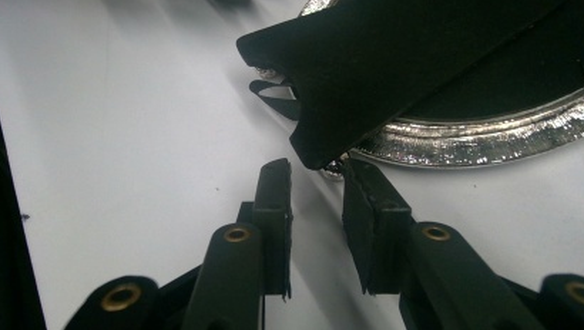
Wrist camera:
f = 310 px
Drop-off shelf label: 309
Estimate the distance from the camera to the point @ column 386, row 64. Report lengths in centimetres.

11.5 centimetres.

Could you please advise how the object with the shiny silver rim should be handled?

Gently, to avoid scratching it

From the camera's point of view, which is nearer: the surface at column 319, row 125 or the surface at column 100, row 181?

The surface at column 319, row 125.

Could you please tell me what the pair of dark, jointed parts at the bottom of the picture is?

Gripper jaws

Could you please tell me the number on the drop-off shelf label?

309

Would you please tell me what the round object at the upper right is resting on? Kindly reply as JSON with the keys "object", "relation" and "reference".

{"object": "round object", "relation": "on", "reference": "white surface"}

